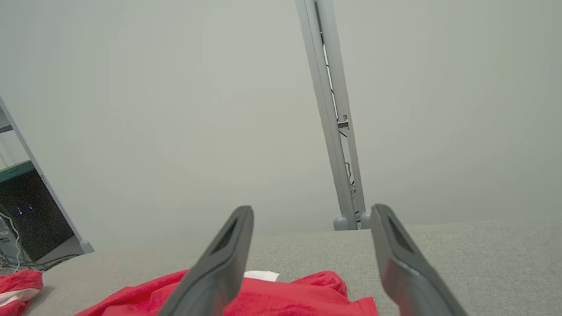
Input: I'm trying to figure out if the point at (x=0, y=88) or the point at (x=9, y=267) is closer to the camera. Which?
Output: The point at (x=0, y=88).
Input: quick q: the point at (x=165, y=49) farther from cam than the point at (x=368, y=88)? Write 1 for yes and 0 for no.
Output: 1
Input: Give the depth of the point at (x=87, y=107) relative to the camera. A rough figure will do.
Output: 831 millimetres.
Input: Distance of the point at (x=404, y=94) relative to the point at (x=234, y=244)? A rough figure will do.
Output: 584 millimetres.
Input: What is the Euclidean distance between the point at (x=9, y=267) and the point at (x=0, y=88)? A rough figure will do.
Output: 1141 millimetres.
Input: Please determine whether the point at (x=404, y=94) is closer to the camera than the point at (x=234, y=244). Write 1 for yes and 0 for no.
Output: 0
